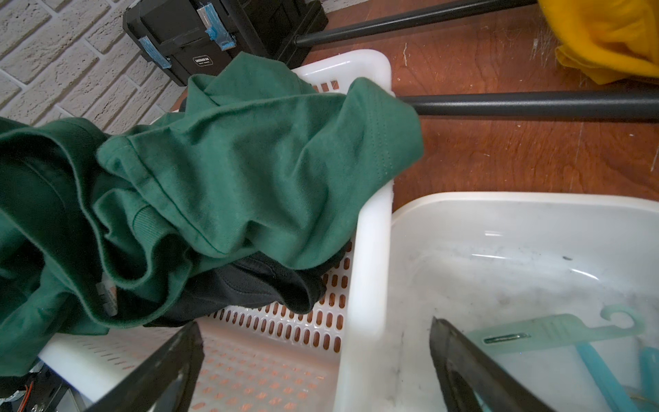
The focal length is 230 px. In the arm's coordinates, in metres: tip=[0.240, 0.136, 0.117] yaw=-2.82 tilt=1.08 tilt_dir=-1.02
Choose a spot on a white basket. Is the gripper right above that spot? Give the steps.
White basket: pixel (282, 361)
Going straight down, the gripper lands at: (373, 347)
Error right in the picture: about -0.073 m
Error up in the picture: about -0.009 m
Picture right, in the arm's axes = (cos(yaw), sin(yaw)) = (cos(-2.82), sin(-2.82)) = (-0.949, -0.316)
Picture up, in the arm's axes = (-sin(yaw), cos(yaw)) = (0.316, -0.949)
Move = error right * picture right + error up * picture up = -0.073 * (-0.949, -0.316) + (-0.009) * (0.316, -0.949) = (0.066, 0.032) m
New position = tip + move = (0.240, 0.136) + (0.066, 0.032) = (0.306, 0.168) m
Distance to move = sqrt(0.066^2 + 0.032^2) = 0.073 m
Lined up (within 0.02 m)? 0.073 >= 0.02, so no
